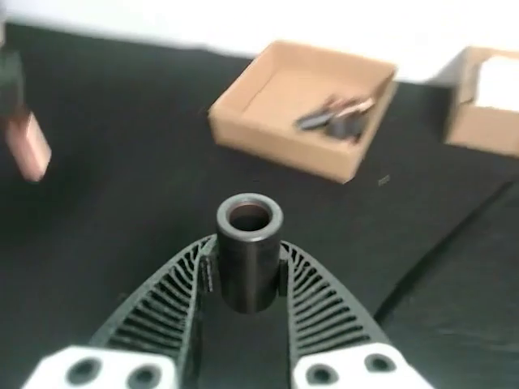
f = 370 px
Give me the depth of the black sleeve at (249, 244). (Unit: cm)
The black sleeve at (249, 244) has a depth from the camera of 10.3 cm.
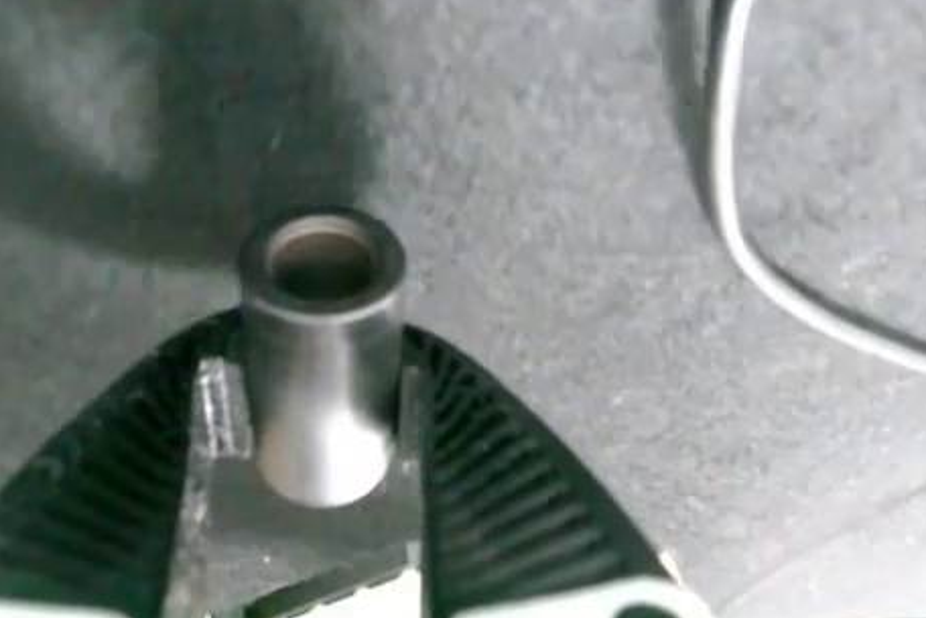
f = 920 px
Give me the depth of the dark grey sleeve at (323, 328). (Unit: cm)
The dark grey sleeve at (323, 328) has a depth from the camera of 10.3 cm.
